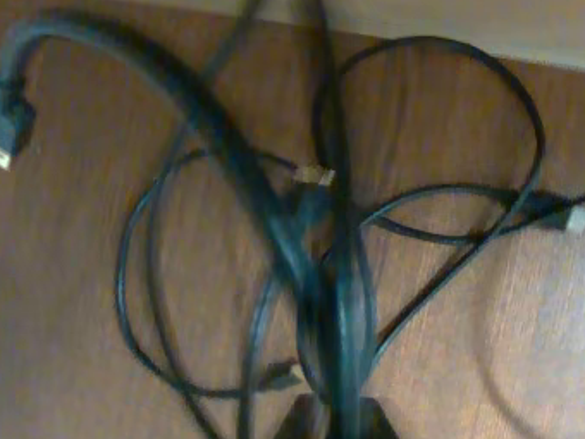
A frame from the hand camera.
Pixel (123, 100) — depth?
a) 282 millimetres
b) 607 millimetres
c) 414 millimetres
-> c
Compute the norm of the vector from pixel (78, 86) to pixel (551, 2).
a) 563 millimetres
b) 109 millimetres
c) 325 millimetres
d) 188 millimetres
-> c
Give the depth of pixel (449, 62) relative to the camera.
a) 213 millimetres
b) 361 millimetres
-> b
Would pixel (78, 86) be farther from the viewpoint than pixel (551, 2)?
a) No
b) Yes
-> b
How far is pixel (12, 307) from where the picture was taken?
a) 252 millimetres
b) 704 millimetres
c) 151 millimetres
d) 422 millimetres
-> d
